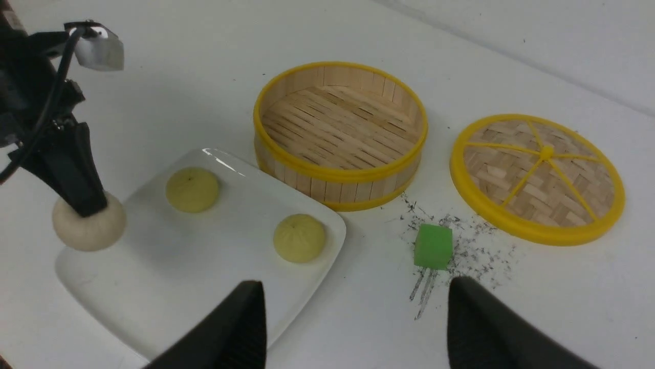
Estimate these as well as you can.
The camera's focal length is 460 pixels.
When the green cube at (433,246) and the off-white bun at (89,228) are compared by distance to the camera, the closer is the off-white bun.
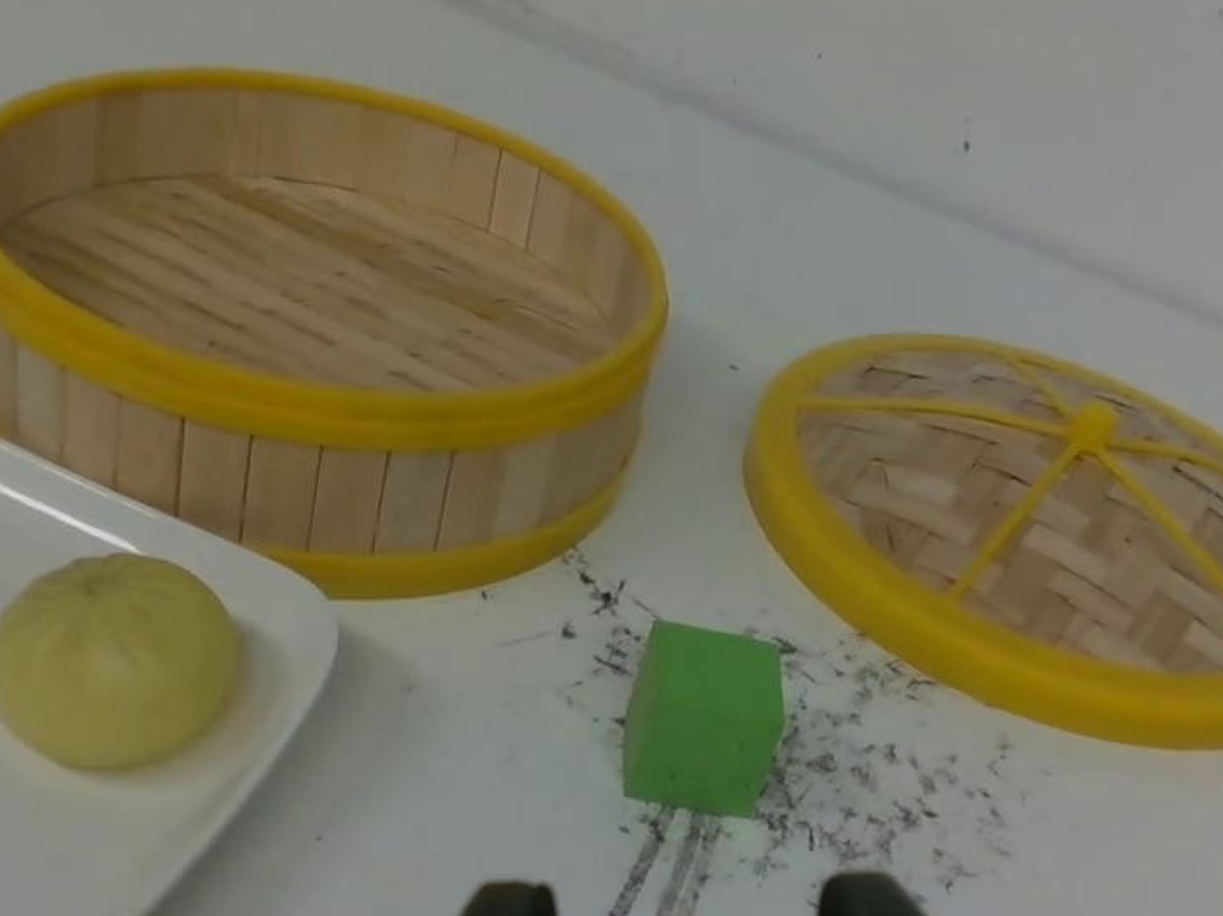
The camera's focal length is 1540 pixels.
When the green cube at (706,714) and the flat woven lid at (1055,532) are compared by distance to the camera, the closer is the green cube.
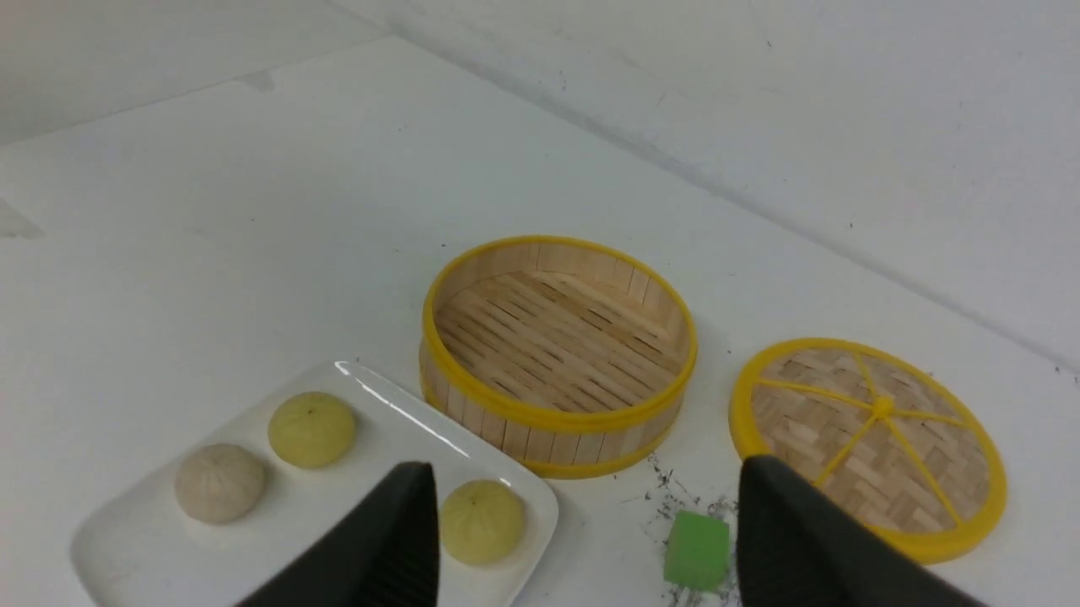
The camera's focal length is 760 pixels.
When the lid at (869,447) and the plate at (117,539) are compared by distance to the camera, the closer is the plate.
